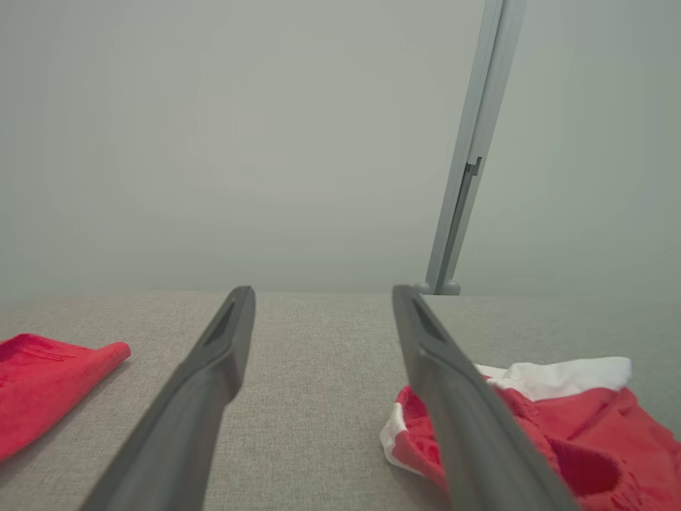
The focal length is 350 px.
Quick one: the spot at (650,47) nearer the lens than the spot at (593,453)? -> No.
The grey post at (473,155) vs the spot at (633,401): how much deeper into the scene is the first? -> 0.440 metres.
Need depth of the spot at (146,85) from the camera. -> 0.554 metres.
Tell me the distance from the viewpoint to the spot at (356,244). -> 0.707 metres.
